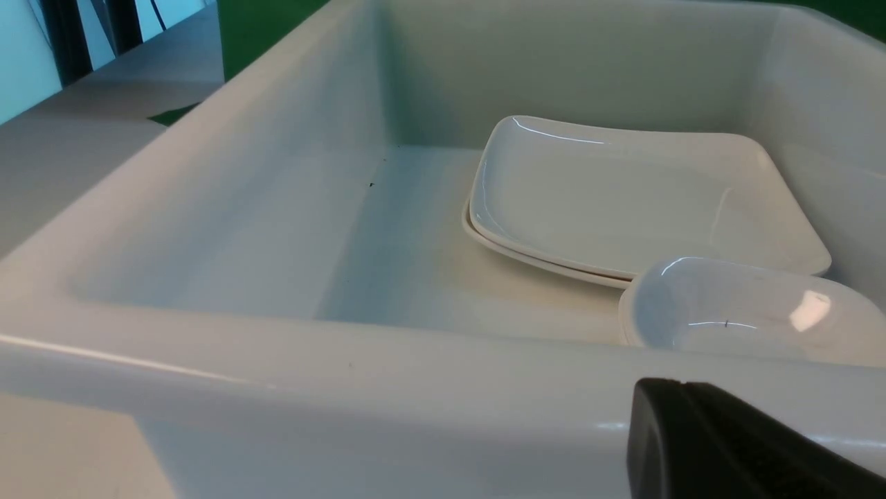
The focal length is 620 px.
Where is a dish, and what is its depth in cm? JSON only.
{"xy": [604, 199], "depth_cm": 47.8}
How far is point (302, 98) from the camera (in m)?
0.354
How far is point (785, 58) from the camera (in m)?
0.517
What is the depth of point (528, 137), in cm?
55.5
